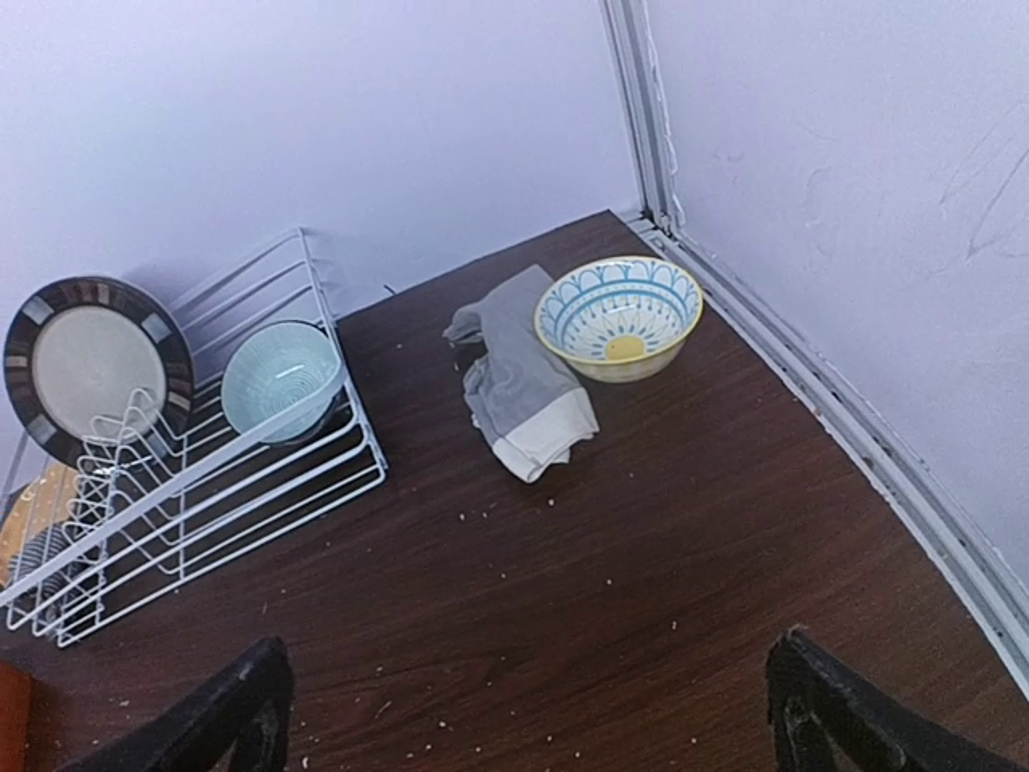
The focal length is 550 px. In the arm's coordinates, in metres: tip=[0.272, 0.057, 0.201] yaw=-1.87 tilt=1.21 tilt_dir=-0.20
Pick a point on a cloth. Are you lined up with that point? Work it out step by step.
Cloth: pixel (526, 401)
Where the gripper would land if it went straight down: (631, 761)
Gap right in the picture ≈ -0.044 m
Gap up in the picture ≈ 0.234 m
Picture right, in the arm's axes = (cos(yaw), sin(yaw)) = (cos(-1.87), sin(-1.87)) = (-0.295, -0.956)
Picture up, in the arm's axes = (-sin(yaw), cos(yaw)) = (0.956, -0.295)
Move = gap right · picture right + gap up · picture up = -0.044 · (-0.295, -0.956) + 0.234 · (0.956, -0.295) = (0.237, -0.027) m
Target = tip + move = (0.272, 0.057) + (0.237, -0.027) = (0.509, 0.030) m
Distance to move = √(0.237² + (-0.027)²) = 0.239 m
Lined up (within 0.02 m)? 0.239 ≥ 0.02, so no
